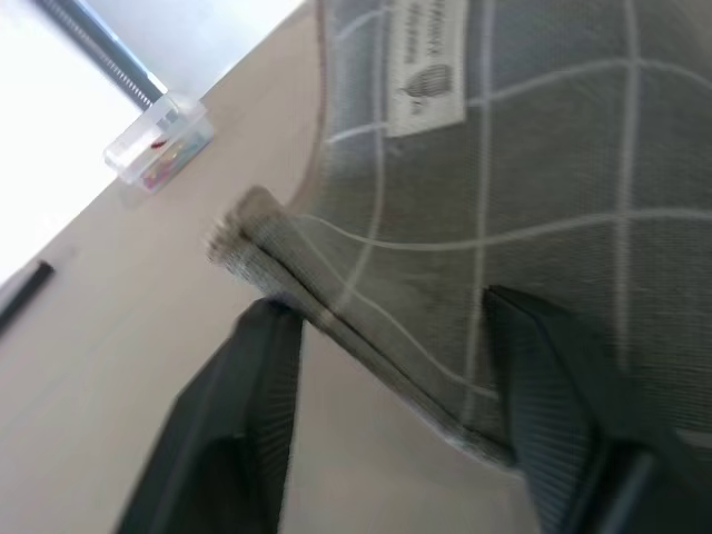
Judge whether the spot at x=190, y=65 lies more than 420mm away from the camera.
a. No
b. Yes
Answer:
b
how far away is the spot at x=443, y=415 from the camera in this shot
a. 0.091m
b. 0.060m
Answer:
a
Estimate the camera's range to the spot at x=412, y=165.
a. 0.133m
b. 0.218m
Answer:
a
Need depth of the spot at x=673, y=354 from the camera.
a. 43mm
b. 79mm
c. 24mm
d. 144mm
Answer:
b
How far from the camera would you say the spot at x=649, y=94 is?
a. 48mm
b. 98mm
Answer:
b
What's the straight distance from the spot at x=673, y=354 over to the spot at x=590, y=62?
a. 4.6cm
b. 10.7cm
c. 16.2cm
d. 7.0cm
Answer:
d
